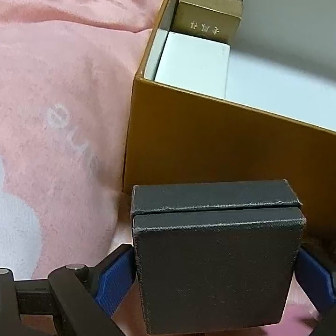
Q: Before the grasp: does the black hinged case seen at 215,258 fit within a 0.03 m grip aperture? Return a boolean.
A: False
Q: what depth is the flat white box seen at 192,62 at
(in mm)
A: 292 mm.
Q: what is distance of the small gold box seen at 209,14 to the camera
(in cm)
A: 29.3 cm.
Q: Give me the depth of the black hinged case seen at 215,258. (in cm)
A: 13.2 cm.
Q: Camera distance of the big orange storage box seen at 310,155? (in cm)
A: 18.0 cm.
